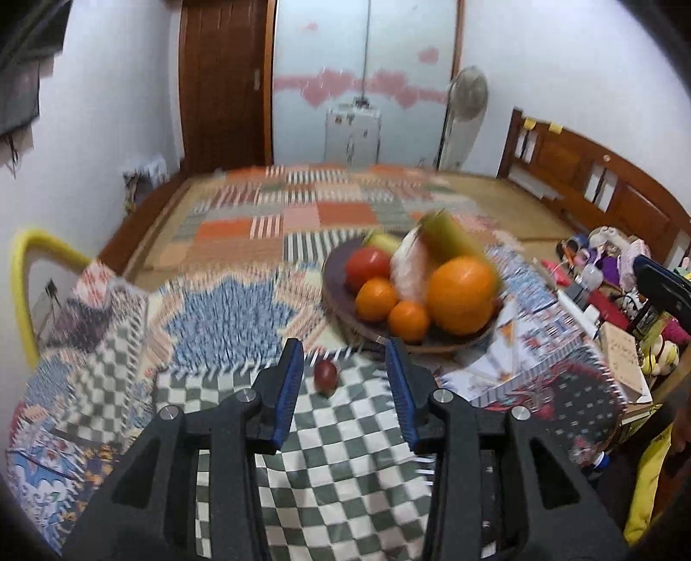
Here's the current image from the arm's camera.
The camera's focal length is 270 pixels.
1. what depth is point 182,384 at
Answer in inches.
7.0
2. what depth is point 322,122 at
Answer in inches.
70.3
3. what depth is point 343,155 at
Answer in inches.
65.0
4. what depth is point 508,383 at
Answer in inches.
7.7
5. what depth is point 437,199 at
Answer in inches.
39.7
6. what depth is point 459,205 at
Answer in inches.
39.0
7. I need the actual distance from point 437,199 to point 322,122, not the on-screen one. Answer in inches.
51.1
